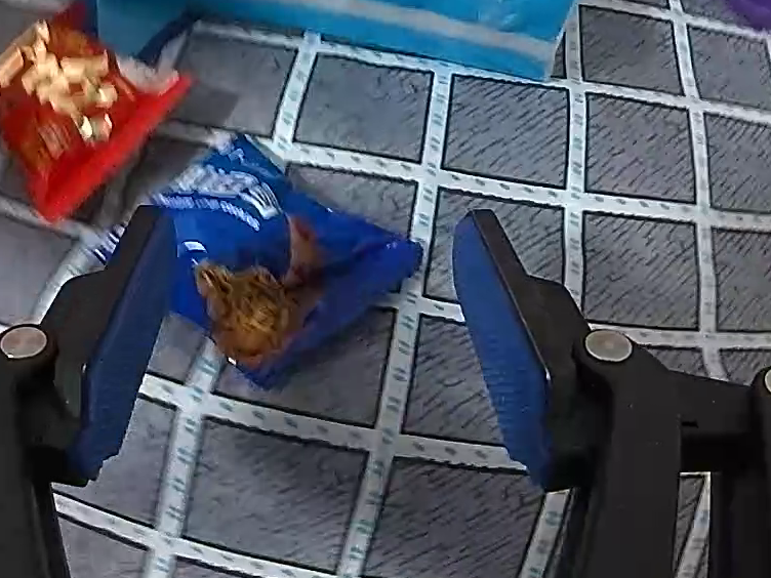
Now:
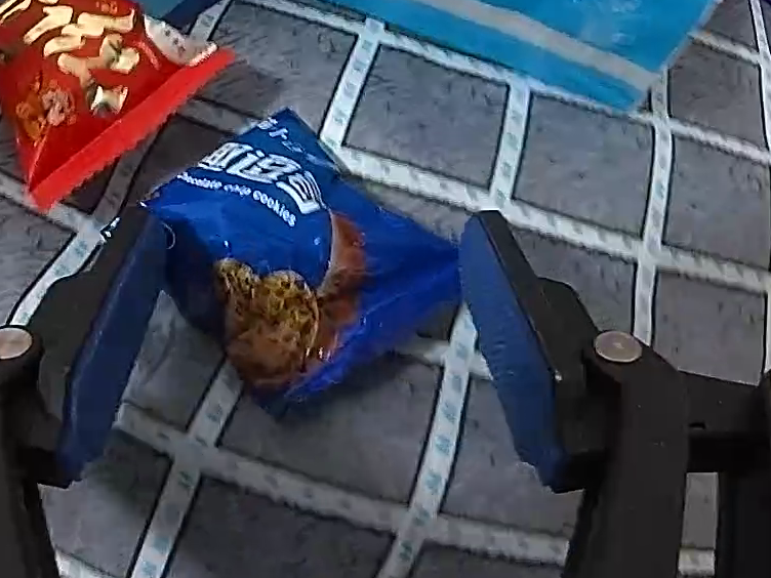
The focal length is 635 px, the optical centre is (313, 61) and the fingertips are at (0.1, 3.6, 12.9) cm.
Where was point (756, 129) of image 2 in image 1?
[670, 79]
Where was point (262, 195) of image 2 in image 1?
[228, 206]
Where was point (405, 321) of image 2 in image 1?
[362, 295]
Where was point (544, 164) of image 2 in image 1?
[469, 135]
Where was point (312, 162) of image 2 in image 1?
[266, 176]
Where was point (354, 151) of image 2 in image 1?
[302, 145]
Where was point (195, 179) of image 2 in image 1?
[172, 201]
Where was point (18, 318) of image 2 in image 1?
[35, 316]
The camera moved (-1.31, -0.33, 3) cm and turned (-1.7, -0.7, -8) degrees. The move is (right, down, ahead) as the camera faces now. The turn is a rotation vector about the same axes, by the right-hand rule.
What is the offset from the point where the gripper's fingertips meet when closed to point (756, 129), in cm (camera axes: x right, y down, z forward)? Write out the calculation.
In image 1: (670, 79)
Lens distortion: too large to triangulate
Estimated depth ≈ 15.6 cm
Right of the camera ≈ 13.3 cm
Down from the camera ≈ 2.0 cm
From the fingertips = (right, down, depth) - fingertips = (13.3, 2.0, 15.6) - (0.1, 3.6, 12.9) = (13.2, -1.6, 2.7) cm
Between the fingers? no
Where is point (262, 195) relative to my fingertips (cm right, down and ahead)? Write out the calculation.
In image 1: (228, 206)
Lens distortion: small
Without the rotation = (228, 206) rotated by (1.7, 0.7, 8) degrees = (218, 174)
Parallax in x = 218 - 262 = -44 px
Pixels from centre = 218 - 313 = -95 px
Depth = (focal length × move right - pixels from centre × move ahead) / parallax = (635 × (-1.31) - (-95) × 3) / (-44) = (-831.85 - (-285)) / (-44) = -546.85 / (-44) = 12.4 cm
Right of the camera = (x - centre x) × depth / focal length = (262 - 313) × 12.4 / 635 = -1.0 cm
Down from the camera = (y - centre y) × depth / focal length = (195 - 61) × 12.4 / 635 = 2.6 cm
From the fingertips = (right, down, depth) - fingertips = (-1.0, 2.6, 12.4) - (0.1, 3.6, 12.9) = (-1.1, -1.0, -0.5) cm
Between the fingers? maybe
